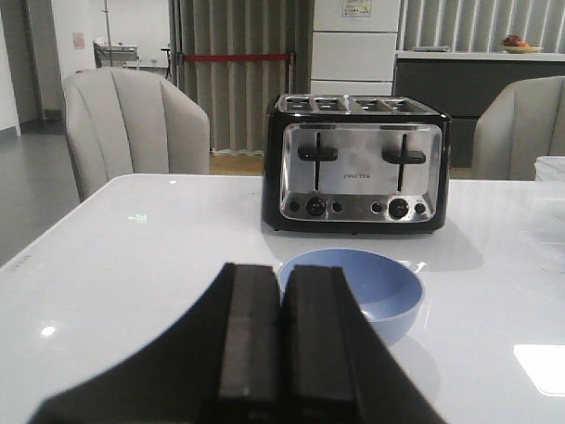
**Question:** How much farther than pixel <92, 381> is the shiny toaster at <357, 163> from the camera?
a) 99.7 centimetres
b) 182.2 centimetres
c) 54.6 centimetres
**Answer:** c) 54.6 centimetres

